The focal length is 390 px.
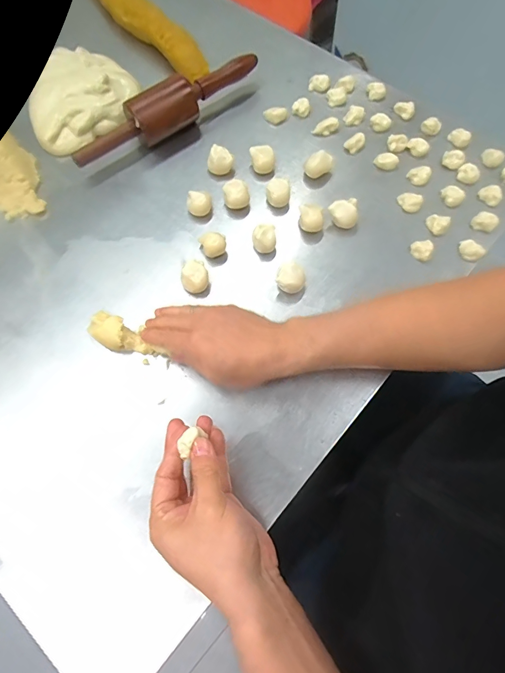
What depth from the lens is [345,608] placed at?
13.73 inches

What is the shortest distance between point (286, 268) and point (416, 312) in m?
0.165

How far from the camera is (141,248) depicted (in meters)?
0.507

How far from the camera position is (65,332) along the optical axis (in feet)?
1.563

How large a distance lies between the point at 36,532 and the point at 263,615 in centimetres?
26.4

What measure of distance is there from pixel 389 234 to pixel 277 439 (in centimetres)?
29.9

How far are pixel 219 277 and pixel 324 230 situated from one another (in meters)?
0.150

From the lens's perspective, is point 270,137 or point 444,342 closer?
point 444,342

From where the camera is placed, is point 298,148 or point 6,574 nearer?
point 6,574

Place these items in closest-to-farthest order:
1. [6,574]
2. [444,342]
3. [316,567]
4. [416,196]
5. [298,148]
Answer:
[444,342] < [6,574] < [316,567] < [416,196] < [298,148]

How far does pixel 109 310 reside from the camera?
481 millimetres

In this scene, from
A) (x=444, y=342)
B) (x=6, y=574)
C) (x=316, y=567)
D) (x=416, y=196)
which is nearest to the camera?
(x=444, y=342)

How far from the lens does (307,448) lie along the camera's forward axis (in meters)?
0.409

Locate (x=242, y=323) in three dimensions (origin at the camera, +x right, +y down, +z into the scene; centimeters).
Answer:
(-1.0, -1.3, 38.7)

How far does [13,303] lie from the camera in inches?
19.28

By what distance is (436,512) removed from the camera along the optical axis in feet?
0.867

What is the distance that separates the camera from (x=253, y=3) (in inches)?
47.13

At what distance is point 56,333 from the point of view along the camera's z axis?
47.7 cm

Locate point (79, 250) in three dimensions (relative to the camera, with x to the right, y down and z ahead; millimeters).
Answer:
(-226, -112, 508)

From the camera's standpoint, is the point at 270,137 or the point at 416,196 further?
the point at 270,137

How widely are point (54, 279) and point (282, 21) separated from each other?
3.844ft

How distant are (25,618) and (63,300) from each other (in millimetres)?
334

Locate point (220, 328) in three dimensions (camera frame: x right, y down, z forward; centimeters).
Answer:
(-3.2, -0.8, 38.2)
